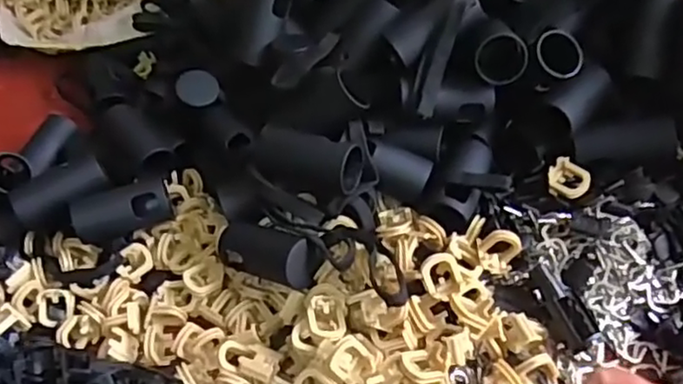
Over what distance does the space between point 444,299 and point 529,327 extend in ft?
0.165

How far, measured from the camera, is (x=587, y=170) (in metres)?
0.422

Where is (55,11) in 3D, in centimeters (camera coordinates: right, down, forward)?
(-26.5, -16.7, 60.8)

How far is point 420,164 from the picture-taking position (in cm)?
41.9

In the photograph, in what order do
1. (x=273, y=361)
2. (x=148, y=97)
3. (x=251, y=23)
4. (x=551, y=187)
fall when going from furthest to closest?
(x=148, y=97)
(x=251, y=23)
(x=551, y=187)
(x=273, y=361)

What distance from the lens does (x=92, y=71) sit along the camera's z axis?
548mm

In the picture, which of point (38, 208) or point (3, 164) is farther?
point (3, 164)

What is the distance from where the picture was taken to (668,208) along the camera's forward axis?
1.362 feet

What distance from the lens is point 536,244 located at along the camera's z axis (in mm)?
415

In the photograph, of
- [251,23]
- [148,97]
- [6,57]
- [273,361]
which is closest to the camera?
[273,361]

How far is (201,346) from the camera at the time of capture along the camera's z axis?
403 mm

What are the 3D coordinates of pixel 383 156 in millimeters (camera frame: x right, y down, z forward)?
(27, -22, 414)

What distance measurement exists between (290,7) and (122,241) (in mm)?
206

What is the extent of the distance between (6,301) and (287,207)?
0.195 meters

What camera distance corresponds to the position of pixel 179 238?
45.4cm

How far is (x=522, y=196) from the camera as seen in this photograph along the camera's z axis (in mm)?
434

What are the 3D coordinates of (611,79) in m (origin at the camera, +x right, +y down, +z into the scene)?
(0.176, -0.073, 0.428)

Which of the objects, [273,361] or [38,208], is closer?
[273,361]

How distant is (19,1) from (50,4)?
0.090ft

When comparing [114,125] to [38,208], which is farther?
[114,125]

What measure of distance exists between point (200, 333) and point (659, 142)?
31.0 cm

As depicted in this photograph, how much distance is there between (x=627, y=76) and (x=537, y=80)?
0.206ft

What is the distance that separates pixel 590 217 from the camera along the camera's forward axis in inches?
16.14
